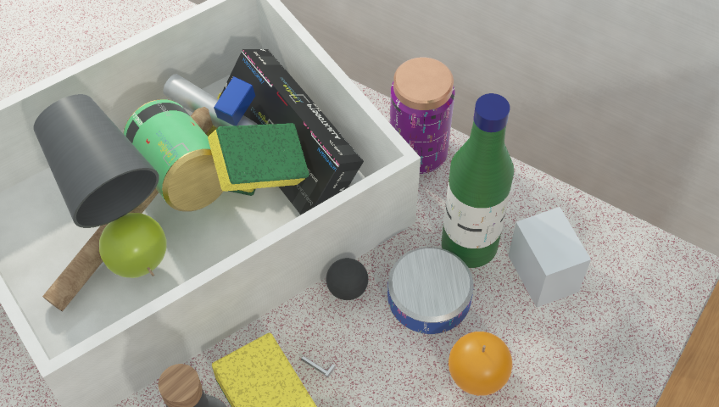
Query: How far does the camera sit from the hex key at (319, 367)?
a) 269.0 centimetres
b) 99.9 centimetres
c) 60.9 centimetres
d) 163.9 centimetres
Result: b
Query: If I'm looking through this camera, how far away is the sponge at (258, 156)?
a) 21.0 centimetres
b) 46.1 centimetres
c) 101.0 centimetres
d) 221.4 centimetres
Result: c
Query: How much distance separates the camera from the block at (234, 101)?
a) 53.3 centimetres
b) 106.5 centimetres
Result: b
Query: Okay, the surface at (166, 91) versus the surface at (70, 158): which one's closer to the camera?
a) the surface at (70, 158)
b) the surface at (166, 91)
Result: a
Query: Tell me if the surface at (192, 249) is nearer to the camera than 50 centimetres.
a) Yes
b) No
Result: b
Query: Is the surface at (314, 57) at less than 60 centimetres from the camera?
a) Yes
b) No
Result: b
